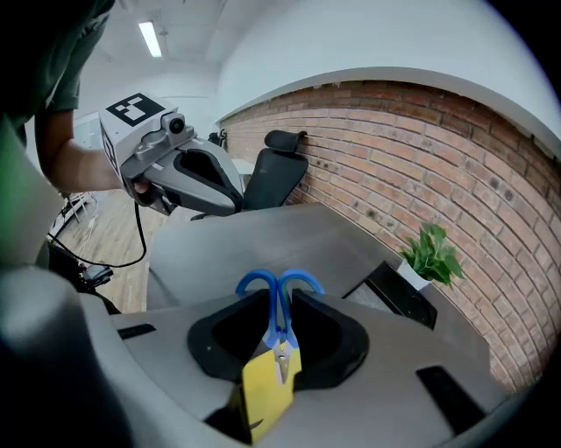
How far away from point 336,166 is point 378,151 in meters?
0.23

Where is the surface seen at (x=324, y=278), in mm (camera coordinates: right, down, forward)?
(110, 139, 325)

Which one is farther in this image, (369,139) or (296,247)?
(369,139)

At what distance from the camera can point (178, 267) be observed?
27.3 cm

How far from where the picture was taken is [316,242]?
447 mm

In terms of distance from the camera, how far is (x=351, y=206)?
619mm

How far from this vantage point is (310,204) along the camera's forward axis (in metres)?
0.72

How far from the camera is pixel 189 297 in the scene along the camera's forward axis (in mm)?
224

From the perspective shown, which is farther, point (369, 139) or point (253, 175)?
point (253, 175)

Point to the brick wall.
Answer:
(456, 150)

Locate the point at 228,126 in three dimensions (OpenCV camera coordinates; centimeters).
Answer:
(-101.4, -186.8, 208.8)

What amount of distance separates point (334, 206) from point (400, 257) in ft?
1.33

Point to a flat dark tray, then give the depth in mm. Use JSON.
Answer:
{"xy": [399, 293], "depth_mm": 217}

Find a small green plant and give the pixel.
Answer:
[429, 253]

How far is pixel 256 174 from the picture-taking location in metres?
0.98

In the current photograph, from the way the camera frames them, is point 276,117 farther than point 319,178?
Yes

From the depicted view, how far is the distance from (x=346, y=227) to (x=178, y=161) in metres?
0.61

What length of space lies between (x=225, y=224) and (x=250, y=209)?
556 millimetres

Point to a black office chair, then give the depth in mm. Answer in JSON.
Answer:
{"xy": [276, 176], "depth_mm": 831}

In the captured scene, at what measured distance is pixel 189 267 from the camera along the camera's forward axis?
11.15 inches

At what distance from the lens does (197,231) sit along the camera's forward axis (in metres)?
0.39
